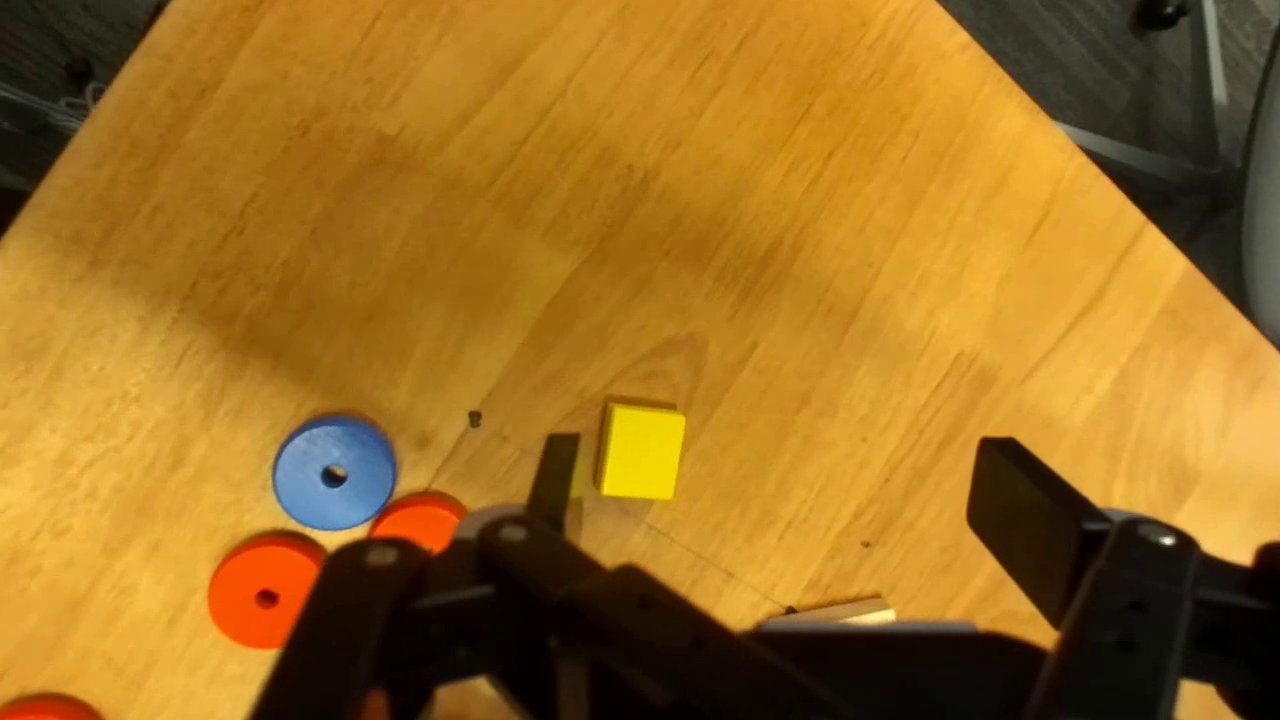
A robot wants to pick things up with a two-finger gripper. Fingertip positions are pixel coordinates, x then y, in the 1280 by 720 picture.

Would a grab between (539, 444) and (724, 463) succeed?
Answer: Yes

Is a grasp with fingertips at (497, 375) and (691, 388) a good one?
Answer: No

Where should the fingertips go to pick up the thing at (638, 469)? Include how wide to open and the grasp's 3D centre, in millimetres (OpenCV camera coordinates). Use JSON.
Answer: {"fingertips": [[568, 442], [700, 454]], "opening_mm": 52, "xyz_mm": [-3, 32, 276]}

